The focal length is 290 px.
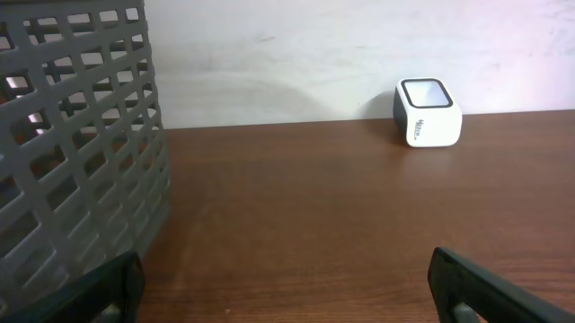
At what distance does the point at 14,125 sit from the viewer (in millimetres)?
150

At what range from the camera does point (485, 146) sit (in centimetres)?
49.7

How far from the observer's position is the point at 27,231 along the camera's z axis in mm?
164

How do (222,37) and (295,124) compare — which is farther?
(295,124)

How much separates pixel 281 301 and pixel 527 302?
0.23m

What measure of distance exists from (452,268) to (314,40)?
535 mm

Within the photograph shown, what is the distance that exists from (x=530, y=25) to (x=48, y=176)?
2.440 ft

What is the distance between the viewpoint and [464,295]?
0.250 ft

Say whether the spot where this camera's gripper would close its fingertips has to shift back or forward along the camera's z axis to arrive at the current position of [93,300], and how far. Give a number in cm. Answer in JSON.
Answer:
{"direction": "back", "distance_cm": 2.3}

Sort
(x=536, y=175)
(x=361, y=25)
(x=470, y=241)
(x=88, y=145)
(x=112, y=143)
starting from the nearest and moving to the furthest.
(x=88, y=145) → (x=112, y=143) → (x=470, y=241) → (x=536, y=175) → (x=361, y=25)

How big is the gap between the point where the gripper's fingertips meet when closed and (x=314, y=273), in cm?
21.6

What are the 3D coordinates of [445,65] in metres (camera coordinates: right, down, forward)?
(0.311, -0.190, 0.571)

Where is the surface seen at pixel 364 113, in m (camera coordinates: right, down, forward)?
(0.163, -0.104, 0.620)

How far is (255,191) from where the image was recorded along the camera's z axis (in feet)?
1.38

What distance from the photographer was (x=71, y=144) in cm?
19.0

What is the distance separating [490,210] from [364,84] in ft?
1.09

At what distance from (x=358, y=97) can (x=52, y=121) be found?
20.81 inches

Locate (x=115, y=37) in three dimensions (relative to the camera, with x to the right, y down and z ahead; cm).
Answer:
(-13.9, -10.1, 23.4)

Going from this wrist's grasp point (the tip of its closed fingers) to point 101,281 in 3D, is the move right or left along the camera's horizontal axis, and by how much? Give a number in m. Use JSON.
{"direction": "left", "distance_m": 0.047}

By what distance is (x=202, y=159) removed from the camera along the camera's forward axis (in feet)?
1.67

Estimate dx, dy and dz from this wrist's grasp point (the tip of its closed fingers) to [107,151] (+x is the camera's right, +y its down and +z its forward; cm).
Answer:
(-14.1, -4.2, 13.3)

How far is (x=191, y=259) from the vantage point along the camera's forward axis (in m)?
0.32

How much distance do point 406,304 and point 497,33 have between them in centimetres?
54.7

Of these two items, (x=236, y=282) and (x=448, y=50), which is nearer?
(x=236, y=282)

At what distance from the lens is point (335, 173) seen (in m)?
0.45

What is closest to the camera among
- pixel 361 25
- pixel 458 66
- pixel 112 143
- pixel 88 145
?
pixel 88 145

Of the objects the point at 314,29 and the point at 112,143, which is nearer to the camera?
the point at 112,143
